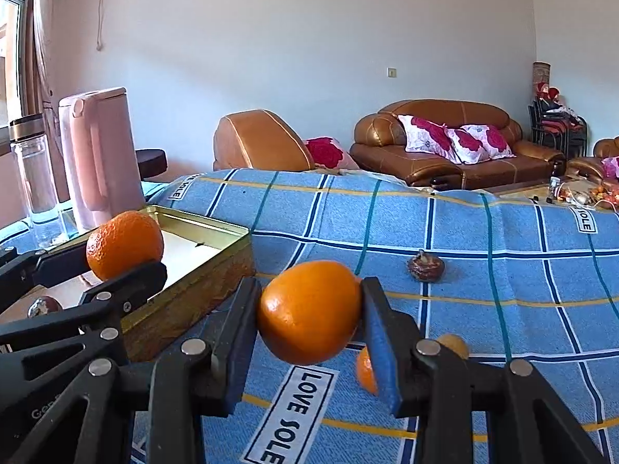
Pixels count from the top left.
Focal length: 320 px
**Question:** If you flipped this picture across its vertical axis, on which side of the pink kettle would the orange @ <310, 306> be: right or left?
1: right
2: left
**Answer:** 2: left

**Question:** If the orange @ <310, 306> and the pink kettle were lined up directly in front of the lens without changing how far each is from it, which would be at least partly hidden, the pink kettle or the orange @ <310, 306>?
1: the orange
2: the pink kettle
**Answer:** 2: the pink kettle

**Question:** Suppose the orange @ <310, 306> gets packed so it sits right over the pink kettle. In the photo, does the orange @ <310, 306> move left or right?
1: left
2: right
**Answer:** 1: left

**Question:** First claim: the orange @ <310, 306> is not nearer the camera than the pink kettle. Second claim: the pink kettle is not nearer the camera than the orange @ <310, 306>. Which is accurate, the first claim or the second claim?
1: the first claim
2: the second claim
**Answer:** 2: the second claim

